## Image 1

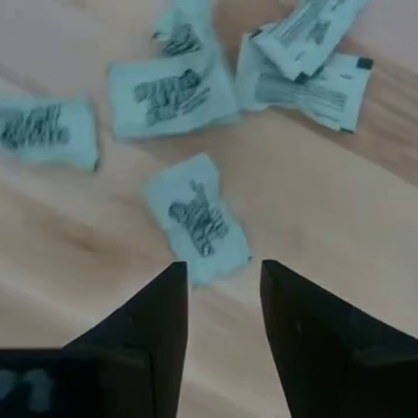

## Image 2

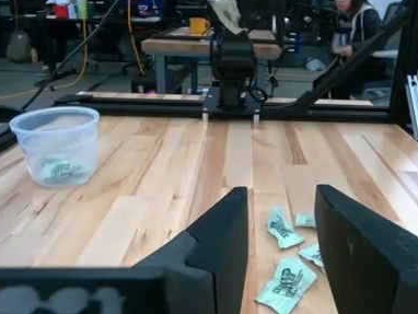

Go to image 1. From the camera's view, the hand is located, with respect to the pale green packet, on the left.
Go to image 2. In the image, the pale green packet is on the right.
